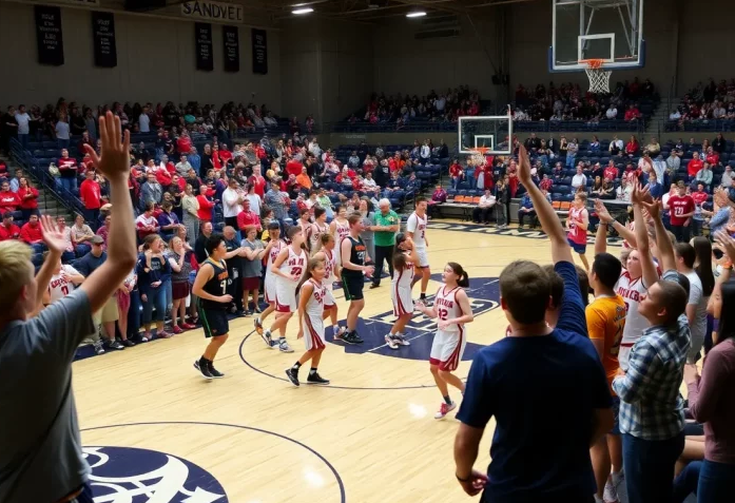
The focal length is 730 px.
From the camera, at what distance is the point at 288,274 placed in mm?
9844

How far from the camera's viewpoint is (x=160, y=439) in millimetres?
7149

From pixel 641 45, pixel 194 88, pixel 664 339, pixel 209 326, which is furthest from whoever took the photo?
pixel 194 88

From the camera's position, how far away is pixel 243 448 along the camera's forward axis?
271 inches

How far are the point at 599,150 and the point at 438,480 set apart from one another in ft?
65.3

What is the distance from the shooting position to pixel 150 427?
747 centimetres

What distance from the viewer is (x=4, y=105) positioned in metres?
21.9

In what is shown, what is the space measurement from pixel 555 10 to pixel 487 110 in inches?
490

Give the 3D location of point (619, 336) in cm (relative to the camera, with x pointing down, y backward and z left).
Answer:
(60, -508, -176)

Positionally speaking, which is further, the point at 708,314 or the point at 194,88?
the point at 194,88

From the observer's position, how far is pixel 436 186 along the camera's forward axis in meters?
26.4

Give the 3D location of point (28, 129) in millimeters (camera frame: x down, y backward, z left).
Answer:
(-3324, -19821, 9197)

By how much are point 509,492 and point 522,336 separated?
21.2 inches

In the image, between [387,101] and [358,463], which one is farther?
[387,101]

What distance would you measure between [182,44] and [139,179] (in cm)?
1255

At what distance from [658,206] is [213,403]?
5342mm

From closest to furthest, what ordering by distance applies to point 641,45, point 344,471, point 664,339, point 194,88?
point 664,339, point 344,471, point 641,45, point 194,88

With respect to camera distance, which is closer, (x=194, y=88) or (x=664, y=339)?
(x=664, y=339)

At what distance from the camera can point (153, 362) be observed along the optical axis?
32.1ft

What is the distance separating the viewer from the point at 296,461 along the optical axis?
21.5 feet

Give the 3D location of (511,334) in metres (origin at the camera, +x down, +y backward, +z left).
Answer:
(0.30, -2.63, -0.52)

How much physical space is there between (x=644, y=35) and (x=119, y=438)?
83.2 feet

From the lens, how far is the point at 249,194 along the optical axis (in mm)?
15101
